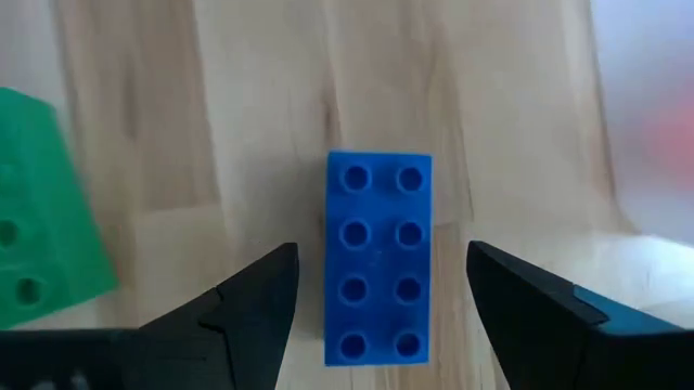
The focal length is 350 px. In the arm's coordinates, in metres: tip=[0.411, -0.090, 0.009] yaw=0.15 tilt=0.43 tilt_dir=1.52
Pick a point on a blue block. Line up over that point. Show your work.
Blue block: pixel (380, 182)
Where the gripper would land: (388, 254)
Error right in the picture ≈ -0.004 m
Error up in the picture ≈ 0.022 m
Picture right, in the arm's axes = (cos(yaw), sin(yaw)) = (cos(0.15), sin(0.15)) = (0.989, 0.149)
Picture up, in the arm's axes = (-sin(yaw), cos(yaw)) = (-0.149, 0.989)
Move = error right × picture right + error up × picture up = -0.004 × (0.989, 0.149) + 0.022 × (-0.149, 0.989) = (-0.007, 0.021) m
Goal = tip + move = (0.411, -0.090) + (-0.007, 0.021) = (0.404, -0.069) m
Distance to move = √((-0.007)² + 0.021²) = 0.022 m
Lined up to begin with (within 0.02 m)? 0.022 ≥ 0.02, so no
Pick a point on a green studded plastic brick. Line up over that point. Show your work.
Green studded plastic brick: pixel (56, 271)
Where the gripper would land: (388, 254)
Error right in the picture ≈ -0.094 m
Error up in the picture ≈ -0.003 m
Picture right, in the arm's axes = (cos(yaw), sin(yaw)) = (cos(0.15), sin(0.15)) = (0.989, 0.149)
Picture up, in the arm's axes = (-sin(yaw), cos(yaw)) = (-0.149, 0.989)
Move = error right × picture right + error up × picture up = -0.094 × (0.989, 0.149) + (-0.003) × (-0.149, 0.989) = (-0.093, -0.017) m
Goal = tip + move = (0.411, -0.090) + (-0.093, -0.017) = (0.318, -0.107) m
Distance to move = √((-0.093)² + (-0.017)²) = 0.095 m
Lined up to begin with (within 0.02 m)? 0.095 ≥ 0.02, so no
